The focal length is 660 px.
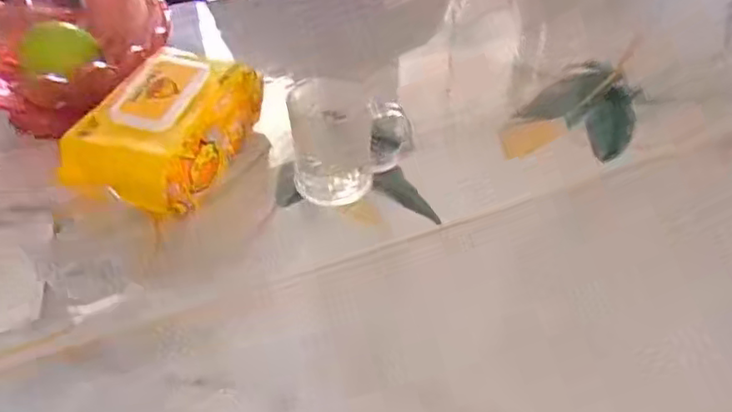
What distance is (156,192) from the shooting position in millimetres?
532

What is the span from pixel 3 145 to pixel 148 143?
312 millimetres

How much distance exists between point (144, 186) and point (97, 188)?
35 mm

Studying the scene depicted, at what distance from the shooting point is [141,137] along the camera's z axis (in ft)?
1.765

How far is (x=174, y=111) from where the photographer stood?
0.559 meters

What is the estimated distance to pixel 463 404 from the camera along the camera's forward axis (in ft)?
1.408

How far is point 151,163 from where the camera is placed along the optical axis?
0.532 meters

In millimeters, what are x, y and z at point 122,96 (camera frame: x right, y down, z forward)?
(-218, -98, 589)

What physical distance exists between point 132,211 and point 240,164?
0.130m

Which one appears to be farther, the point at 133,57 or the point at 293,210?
the point at 133,57

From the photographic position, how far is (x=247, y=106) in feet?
2.088

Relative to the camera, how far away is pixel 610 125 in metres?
0.657

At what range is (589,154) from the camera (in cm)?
62.5

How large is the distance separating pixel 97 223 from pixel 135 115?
0.345 ft

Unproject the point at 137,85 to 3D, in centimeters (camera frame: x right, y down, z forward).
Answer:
(-20.8, -11.0, 59.9)

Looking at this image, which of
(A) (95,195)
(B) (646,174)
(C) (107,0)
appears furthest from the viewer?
(C) (107,0)

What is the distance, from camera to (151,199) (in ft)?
1.738

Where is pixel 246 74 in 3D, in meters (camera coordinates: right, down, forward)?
(-0.116, -0.127, 0.636)

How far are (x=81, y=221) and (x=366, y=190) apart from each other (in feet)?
0.779

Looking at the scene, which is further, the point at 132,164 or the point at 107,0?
the point at 107,0

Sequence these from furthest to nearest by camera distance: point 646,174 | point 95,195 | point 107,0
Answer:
point 107,0, point 646,174, point 95,195

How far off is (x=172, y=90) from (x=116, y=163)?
9.2 cm

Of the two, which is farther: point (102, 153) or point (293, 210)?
point (293, 210)
